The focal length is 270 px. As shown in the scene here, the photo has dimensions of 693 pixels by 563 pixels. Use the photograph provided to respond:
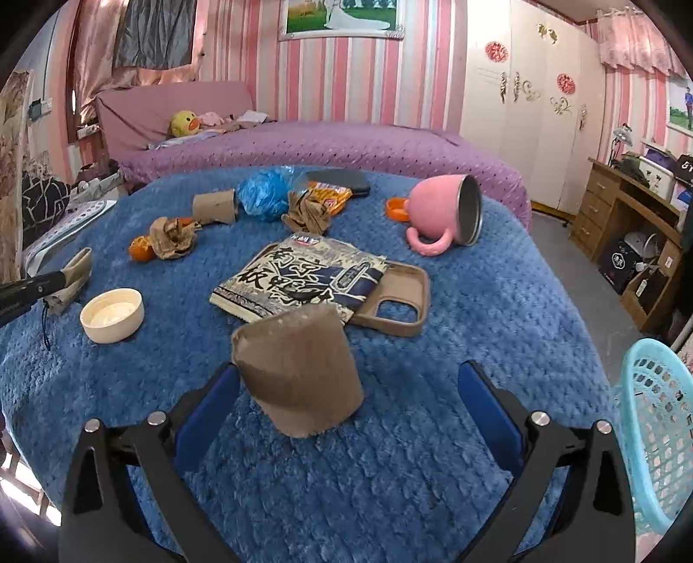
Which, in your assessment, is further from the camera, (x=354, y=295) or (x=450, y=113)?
(x=450, y=113)

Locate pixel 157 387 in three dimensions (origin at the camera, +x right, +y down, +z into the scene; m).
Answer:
(-0.115, 0.062, 0.123)

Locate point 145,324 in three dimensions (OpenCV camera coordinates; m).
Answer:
(-0.158, 0.032, 0.164)

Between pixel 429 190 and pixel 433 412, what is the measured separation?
213mm

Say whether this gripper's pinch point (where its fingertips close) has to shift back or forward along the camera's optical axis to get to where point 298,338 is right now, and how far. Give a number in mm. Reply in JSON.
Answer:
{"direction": "back", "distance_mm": 29}

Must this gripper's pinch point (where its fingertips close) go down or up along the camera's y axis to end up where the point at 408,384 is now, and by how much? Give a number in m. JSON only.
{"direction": "down", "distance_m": 0.021}

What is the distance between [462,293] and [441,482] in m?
0.15

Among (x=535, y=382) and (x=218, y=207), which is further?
(x=218, y=207)

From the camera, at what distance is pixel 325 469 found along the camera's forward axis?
103 millimetres

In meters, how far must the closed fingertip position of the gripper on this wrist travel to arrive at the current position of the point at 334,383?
0.02

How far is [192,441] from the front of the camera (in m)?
0.06

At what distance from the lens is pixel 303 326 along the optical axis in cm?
10.1

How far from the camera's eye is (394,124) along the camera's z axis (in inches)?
95.68

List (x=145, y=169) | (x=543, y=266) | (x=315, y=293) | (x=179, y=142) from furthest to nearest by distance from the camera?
(x=179, y=142) > (x=145, y=169) > (x=543, y=266) > (x=315, y=293)

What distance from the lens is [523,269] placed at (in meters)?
0.23

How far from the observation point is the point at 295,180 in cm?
28.6

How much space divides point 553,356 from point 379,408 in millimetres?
139

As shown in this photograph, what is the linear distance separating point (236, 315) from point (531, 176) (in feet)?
8.84

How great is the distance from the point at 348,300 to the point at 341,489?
11.3 centimetres

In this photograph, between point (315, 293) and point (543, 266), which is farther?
point (543, 266)

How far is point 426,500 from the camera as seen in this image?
90 millimetres

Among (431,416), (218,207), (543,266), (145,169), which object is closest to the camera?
(431,416)

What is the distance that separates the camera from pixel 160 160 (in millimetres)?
1012

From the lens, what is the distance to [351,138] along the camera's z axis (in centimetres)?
107.2

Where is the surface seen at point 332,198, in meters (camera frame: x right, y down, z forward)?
(-0.018, -0.105, 0.318)

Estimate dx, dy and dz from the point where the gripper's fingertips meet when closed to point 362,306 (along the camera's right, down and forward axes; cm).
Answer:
(1.0, -2.0, 6.3)

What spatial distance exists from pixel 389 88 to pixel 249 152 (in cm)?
211.0
